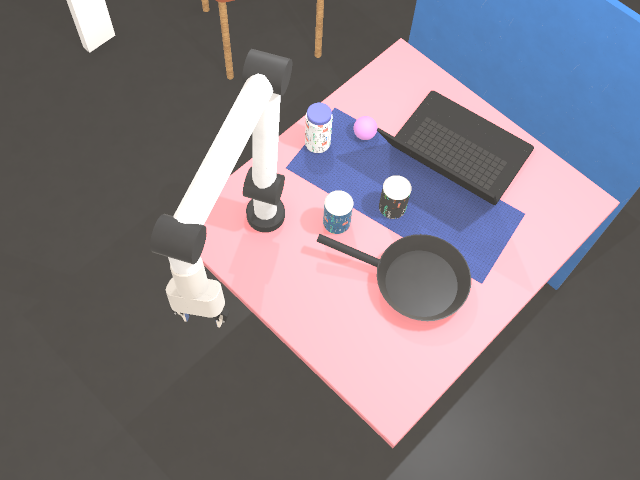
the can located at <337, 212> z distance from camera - 1.92m
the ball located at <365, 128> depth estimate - 2.10m
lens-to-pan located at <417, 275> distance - 1.96m
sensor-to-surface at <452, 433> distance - 2.49m
